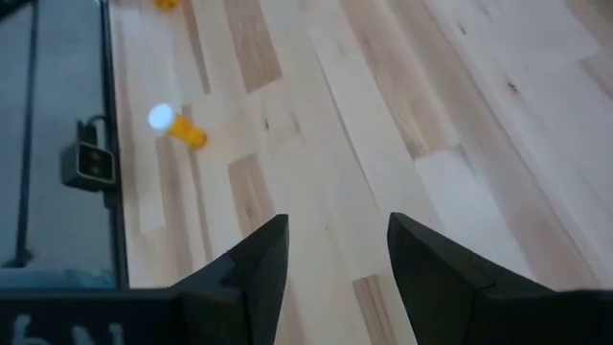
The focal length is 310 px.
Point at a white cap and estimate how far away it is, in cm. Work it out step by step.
Pixel: (160, 113)
Edges: (161, 103), (161, 132)
Size in pixels = 132 − 103 = 29 px
Actual size ≈ 2.9 cm
Distance from the camera = focal length × actual size ÷ size in pixels = 310 × 2.9 ÷ 29 = 31.0 cm
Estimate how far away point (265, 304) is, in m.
0.075
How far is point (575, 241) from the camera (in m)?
0.222
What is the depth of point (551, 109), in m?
0.252
